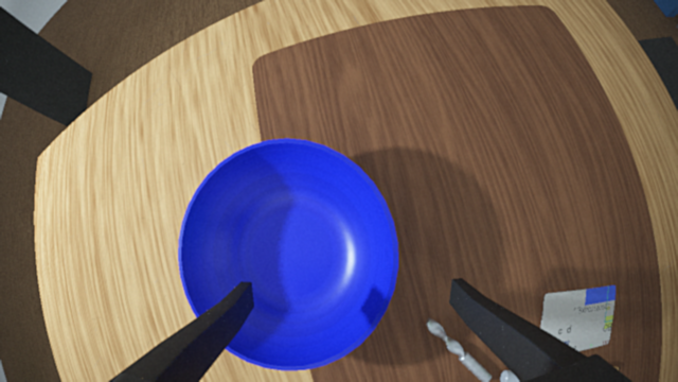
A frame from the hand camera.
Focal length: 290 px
**Question:** Does the bowl seen at (291, 252) fall at a range of less than 15 in from the camera? Reply YES or NO.
**Answer:** YES

**Question:** Could you estimate how far the card seen at (580, 316) is from the camera, in inches? Round it. Digits only.
**Answer:** 6

**Question:** Work out how far the card seen at (580, 316) is from the bowl seen at (291, 252). [inches] Round it. Digits only.
**Answer:** 10

**Question:** What's the distance from my viewpoint to point (237, 204), in inches? Round it. Digits only.
**Answer:** 8

**Question:** camera to point (452, 323) distance pls
[inches] Round it. Digits only.
**Answer:** 7

**Question:** Please verify whether the lens is less than 10 in from point (194, 235). Reply YES or NO.
**Answer:** YES

